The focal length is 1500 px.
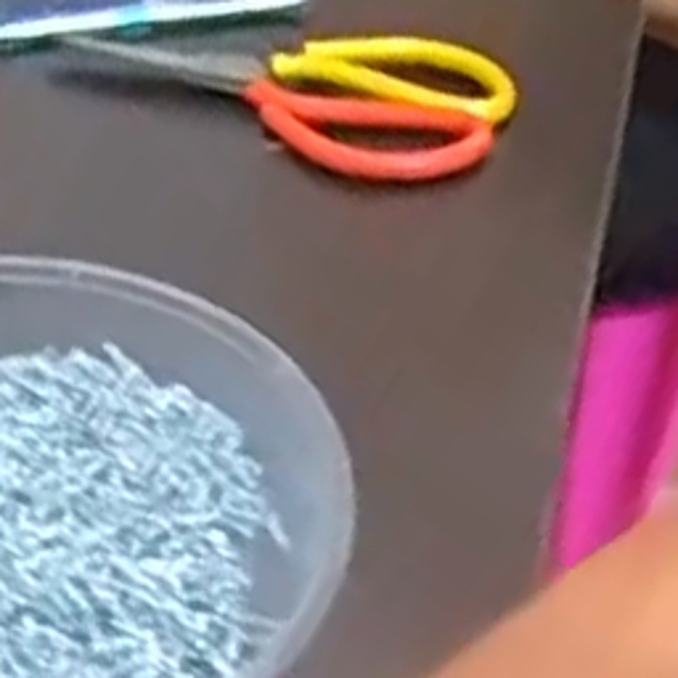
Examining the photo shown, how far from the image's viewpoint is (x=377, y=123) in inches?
26.70

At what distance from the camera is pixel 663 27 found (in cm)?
103.6

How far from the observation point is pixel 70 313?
0.52 metres

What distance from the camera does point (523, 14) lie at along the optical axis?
816 mm

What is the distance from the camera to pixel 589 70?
0.81 m

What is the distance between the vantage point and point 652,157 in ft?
3.60

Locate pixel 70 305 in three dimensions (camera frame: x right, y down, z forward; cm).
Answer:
(-9.3, -1.2, 51.9)

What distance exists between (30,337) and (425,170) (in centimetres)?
19.9

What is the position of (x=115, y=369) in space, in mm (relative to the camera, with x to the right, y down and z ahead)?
(-76, 10, 509)

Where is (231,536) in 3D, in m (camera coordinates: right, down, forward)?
(-0.033, 0.060, 0.457)

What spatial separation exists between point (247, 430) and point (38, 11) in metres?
0.36

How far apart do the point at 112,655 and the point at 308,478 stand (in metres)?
0.09

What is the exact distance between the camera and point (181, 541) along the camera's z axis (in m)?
0.45

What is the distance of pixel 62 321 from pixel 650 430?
33.29 inches

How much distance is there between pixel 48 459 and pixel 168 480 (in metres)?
0.04

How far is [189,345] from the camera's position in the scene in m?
0.50

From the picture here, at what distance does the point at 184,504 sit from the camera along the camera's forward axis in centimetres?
46.0

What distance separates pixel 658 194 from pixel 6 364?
70.5 centimetres
